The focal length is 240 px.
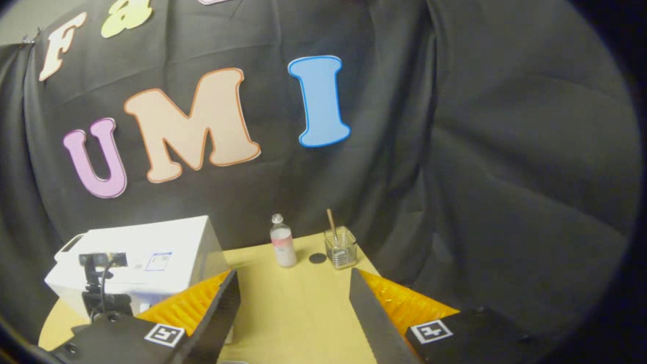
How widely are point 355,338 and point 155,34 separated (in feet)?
3.391

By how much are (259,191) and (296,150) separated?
0.179 meters

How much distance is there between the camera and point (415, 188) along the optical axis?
867 millimetres

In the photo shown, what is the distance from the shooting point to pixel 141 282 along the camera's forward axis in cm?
27.5

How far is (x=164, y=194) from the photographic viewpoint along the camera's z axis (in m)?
0.607

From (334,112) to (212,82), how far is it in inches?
14.19

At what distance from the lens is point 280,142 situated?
0.656 metres

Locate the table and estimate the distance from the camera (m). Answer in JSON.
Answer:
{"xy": [301, 301], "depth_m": 0.518}

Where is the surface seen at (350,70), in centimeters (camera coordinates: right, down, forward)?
(9.2, -37.7, 63.2)

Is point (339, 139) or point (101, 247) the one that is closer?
point (101, 247)

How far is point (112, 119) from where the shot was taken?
468mm

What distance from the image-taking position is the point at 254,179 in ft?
2.216

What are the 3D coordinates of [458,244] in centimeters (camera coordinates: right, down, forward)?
(51.3, 26.2, 74.4)

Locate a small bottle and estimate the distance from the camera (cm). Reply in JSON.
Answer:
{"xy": [283, 242], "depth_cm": 61.8}

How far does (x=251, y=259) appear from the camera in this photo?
69.1 centimetres

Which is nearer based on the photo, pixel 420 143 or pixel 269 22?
pixel 269 22

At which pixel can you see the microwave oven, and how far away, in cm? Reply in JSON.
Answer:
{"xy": [147, 262], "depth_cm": 33.4}

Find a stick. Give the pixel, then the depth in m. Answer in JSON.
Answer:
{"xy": [331, 221], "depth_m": 0.689}

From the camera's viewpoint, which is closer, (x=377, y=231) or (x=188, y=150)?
(x=188, y=150)

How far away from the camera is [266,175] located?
0.682 m

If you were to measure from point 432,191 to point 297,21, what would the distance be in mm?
800
